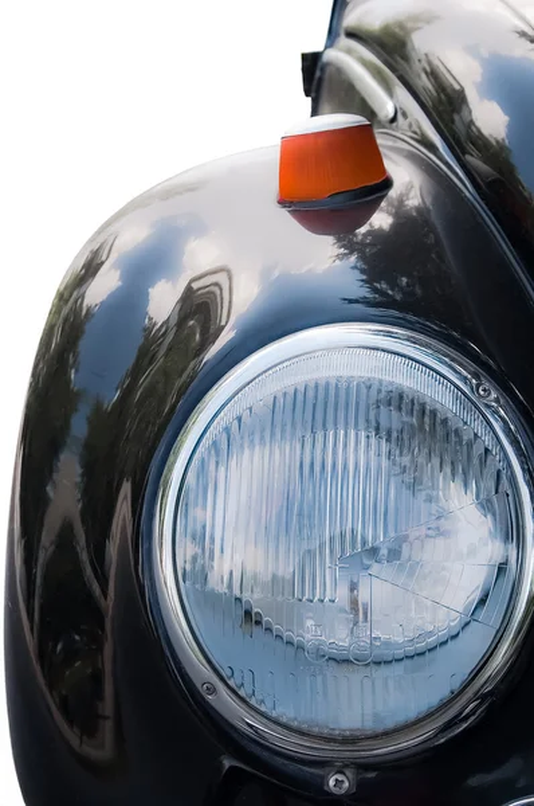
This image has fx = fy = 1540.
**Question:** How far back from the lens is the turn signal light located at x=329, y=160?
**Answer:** 77.4 centimeters

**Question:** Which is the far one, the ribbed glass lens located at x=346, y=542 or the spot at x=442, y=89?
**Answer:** the spot at x=442, y=89

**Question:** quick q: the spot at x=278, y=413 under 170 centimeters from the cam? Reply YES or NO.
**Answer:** YES

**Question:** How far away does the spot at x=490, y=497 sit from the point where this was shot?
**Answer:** 69.7 centimeters

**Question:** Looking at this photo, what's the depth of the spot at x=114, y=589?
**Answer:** 72.2 centimeters

